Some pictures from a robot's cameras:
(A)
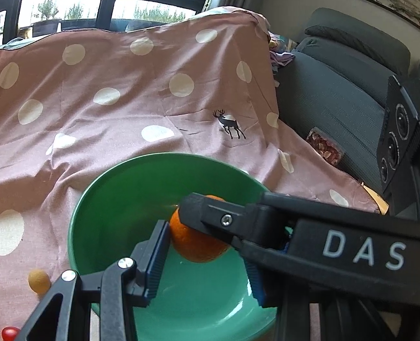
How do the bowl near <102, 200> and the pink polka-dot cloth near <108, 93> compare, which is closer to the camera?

The bowl

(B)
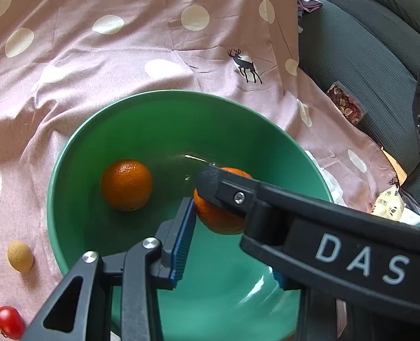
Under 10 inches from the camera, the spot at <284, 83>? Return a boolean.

False

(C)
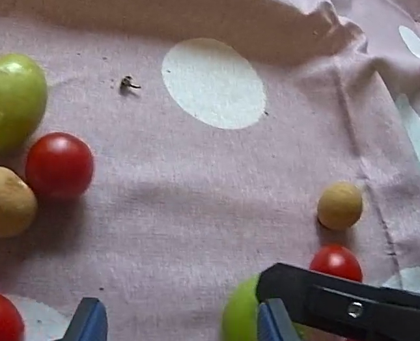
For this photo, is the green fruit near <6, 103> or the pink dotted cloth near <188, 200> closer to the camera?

The green fruit

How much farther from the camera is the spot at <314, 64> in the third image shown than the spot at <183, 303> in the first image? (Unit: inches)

4.3 inches

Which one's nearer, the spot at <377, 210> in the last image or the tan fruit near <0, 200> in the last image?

The tan fruit near <0, 200> in the last image

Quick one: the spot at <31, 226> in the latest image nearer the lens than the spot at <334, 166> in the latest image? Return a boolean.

True

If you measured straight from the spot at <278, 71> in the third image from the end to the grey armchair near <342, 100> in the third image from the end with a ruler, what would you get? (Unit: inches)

Around 10.9 inches

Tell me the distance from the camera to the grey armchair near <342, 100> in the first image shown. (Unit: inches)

Around 21.9 inches

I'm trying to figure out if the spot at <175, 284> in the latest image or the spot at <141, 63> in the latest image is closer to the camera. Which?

The spot at <175, 284> in the latest image

